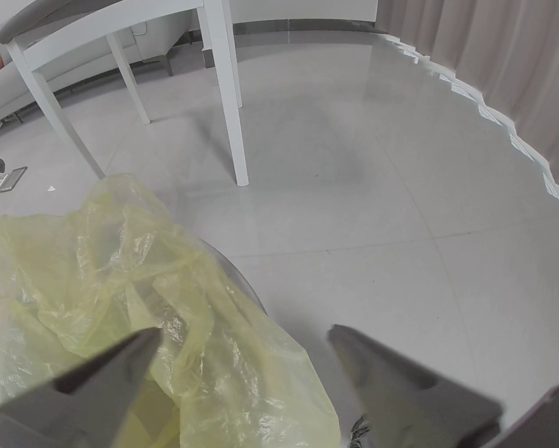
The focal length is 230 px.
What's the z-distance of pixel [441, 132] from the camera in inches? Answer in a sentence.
I'd estimate 25.4 inches.

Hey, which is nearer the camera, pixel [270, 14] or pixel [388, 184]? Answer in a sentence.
It looks like pixel [388, 184] is nearer.

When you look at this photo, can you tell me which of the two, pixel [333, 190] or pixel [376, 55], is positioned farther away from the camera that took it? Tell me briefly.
Probably pixel [376, 55].

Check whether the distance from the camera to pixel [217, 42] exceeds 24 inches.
Nope.

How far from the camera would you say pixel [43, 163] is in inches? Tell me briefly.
Around 23.2 inches.

